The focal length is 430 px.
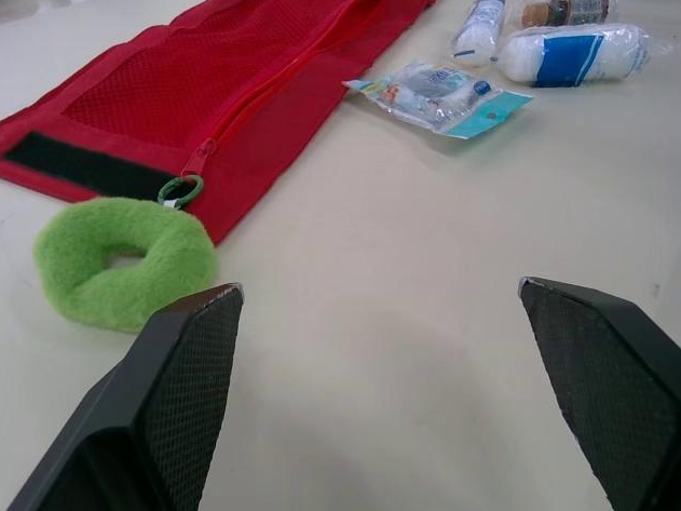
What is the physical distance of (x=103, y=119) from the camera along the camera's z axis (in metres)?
0.24

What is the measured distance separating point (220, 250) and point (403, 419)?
10.4 cm

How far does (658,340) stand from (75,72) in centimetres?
33.3

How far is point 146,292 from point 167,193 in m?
0.07

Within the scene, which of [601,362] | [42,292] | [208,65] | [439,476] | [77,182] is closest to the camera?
[601,362]

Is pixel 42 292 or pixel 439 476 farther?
pixel 42 292

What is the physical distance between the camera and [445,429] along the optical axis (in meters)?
0.13

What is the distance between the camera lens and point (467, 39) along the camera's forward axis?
0.989 feet

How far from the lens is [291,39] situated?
0.31 meters

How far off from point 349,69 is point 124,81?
144 millimetres

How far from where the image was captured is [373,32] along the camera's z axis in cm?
33.3

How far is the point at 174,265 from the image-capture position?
148 mm

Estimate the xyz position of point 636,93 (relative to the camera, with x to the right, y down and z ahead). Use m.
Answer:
(0.202, -0.111, 0.285)

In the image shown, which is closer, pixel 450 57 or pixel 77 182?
pixel 77 182

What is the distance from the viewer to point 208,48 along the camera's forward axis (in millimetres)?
293

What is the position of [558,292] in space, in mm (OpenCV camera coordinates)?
(45, 8, 86)

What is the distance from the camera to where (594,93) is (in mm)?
284
